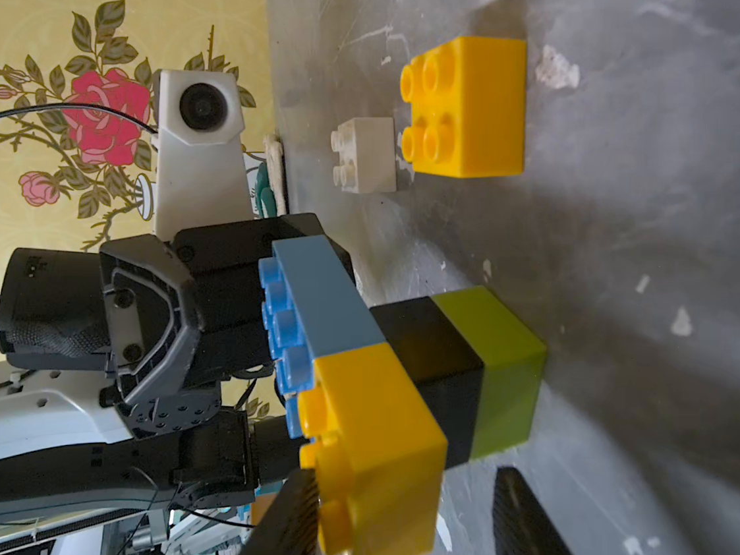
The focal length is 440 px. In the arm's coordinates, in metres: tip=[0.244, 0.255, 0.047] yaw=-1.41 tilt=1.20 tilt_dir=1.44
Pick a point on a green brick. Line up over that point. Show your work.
Green brick: pixel (503, 374)
Going straight down, the gripper lands at: (564, 442)
Offset right in the image ≈ -0.009 m
Offset up in the image ≈ 0.016 m
Image right, in the arm's axes = (cos(yaw), sin(yaw)) = (cos(-1.41), sin(-1.41)) = (0.160, -0.987)
Image up, in the arm's axes = (-sin(yaw), cos(yaw)) = (0.987, 0.160)
Move = offset right · image right + offset up · image up = -0.009 · (0.160, -0.987) + 0.016 · (0.987, 0.160) = (0.014, 0.011) m
Goal = tip + move = (0.244, 0.255) + (0.014, 0.011) = (0.258, 0.266) m
Distance to move = √(0.014² + 0.011²) = 0.018 m
Lined up before moving (within 0.02 m)? 0.018 < 0.02, so yes
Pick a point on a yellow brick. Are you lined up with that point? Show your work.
Yellow brick: pixel (381, 440)
Going straight down, the gripper lands at: (564, 442)
Offset right in the image ≈ 0.007 m (measured in the arm's xy plane; from this camera angle, the point appears left of the landing spot)
Offset up in the image ≈ 0.017 m
Image right, in the arm's axes = (cos(yaw), sin(yaw)) = (cos(-1.41), sin(-1.41)) = (0.160, -0.987)
Image up, in the arm's axes = (-sin(yaw), cos(yaw)) = (0.987, 0.160)
Move = offset right · image right + offset up · image up = 0.007 · (0.160, -0.987) + 0.017 · (0.987, 0.160) = (0.018, -0.004) m
Goal = tip + move = (0.244, 0.255) + (0.018, -0.004) = (0.262, 0.251) m
Distance to move = √(0.018² + (-0.004)²) = 0.018 m
Lined up (within 0.02 m)? 0.018 < 0.02, so yes
